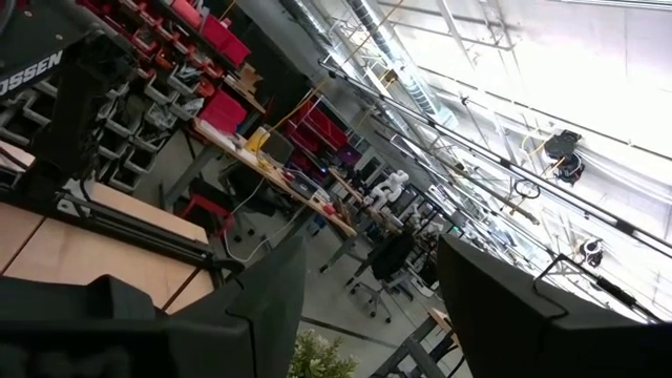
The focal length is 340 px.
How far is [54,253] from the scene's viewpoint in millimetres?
521

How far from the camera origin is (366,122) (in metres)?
5.125

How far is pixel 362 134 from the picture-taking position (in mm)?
5099

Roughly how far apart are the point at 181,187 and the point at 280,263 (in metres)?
2.747

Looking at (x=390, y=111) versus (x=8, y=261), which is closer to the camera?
(x=8, y=261)

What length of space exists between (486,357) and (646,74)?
3395mm

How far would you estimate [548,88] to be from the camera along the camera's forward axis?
336.6 cm

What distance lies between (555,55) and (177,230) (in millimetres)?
3413

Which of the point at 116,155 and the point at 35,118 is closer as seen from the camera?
the point at 35,118

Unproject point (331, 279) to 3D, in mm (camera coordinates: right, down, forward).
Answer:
(-69, 999, 3824)

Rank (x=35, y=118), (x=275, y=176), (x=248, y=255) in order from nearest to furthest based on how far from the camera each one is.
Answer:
(x=35, y=118), (x=275, y=176), (x=248, y=255)

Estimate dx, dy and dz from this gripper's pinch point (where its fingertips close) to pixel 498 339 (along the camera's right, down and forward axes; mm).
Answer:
(23, 13, -38)

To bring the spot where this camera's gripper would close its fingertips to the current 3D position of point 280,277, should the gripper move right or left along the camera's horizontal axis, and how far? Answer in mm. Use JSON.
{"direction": "left", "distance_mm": 23}

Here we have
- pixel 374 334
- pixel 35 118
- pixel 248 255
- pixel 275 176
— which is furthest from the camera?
pixel 374 334

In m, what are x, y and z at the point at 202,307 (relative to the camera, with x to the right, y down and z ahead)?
(-0.025, 0.021, 0.062)

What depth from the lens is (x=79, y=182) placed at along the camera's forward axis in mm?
661

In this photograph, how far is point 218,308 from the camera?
0.061 meters

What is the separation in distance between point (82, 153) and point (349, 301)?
3.447 m

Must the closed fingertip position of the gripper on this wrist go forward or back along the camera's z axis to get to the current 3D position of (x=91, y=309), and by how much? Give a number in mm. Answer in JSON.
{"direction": "forward", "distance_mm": 302}

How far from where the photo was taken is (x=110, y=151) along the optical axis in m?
1.911

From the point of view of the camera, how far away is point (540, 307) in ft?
0.202

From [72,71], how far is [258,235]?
9.964ft

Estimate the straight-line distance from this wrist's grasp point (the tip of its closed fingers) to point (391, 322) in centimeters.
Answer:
428.4

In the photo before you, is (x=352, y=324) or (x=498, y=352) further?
(x=352, y=324)

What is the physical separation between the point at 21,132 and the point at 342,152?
3.688m

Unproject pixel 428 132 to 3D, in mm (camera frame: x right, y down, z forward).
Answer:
(1394, -888, 5166)

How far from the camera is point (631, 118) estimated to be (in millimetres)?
2885
